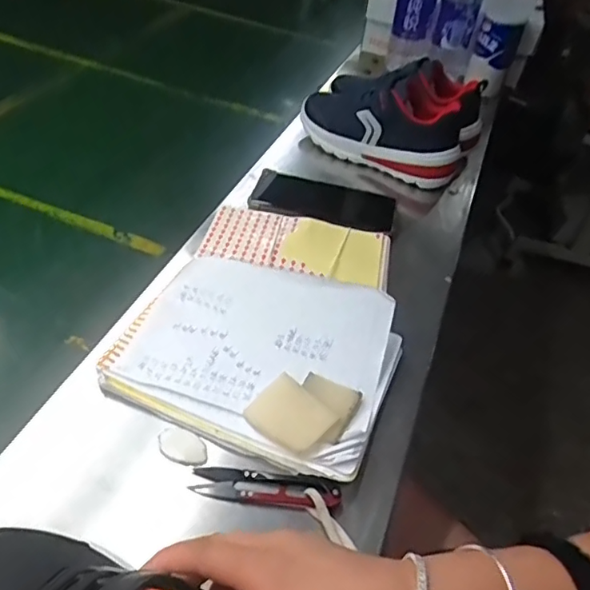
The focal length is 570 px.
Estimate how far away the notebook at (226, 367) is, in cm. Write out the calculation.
Opposite edges: (99, 359), (373, 421)
Actual size ≈ 22.6 cm
Apparent size = √((373 − 99)² + (421 − 359)²) = 281 px
Distance = focal length × actual size / apparent size = 570 × 22.6 / 281 = 45.8 cm
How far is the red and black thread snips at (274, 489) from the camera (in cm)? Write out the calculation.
Opposite edges: (189, 486), (341, 501)
Actual size ≈ 10.5 cm
Apparent size = √((341 − 189)² + (501 − 486)²) = 153 px
Distance = focal length × actual size / apparent size = 570 × 10.5 / 153 = 39.1 cm
